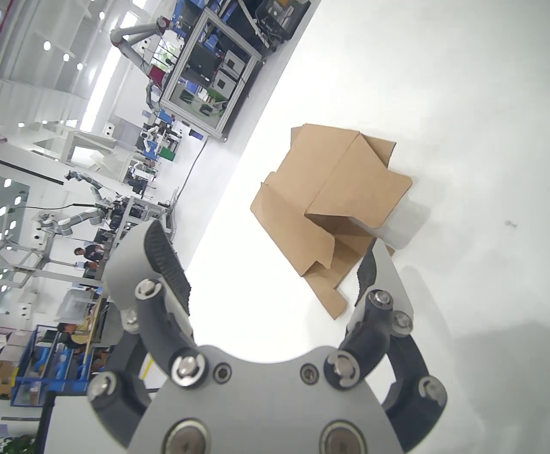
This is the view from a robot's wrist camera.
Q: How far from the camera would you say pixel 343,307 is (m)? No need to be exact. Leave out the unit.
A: 0.2
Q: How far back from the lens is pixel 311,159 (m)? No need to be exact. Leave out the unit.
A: 0.2
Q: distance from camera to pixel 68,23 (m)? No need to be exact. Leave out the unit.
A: 3.8
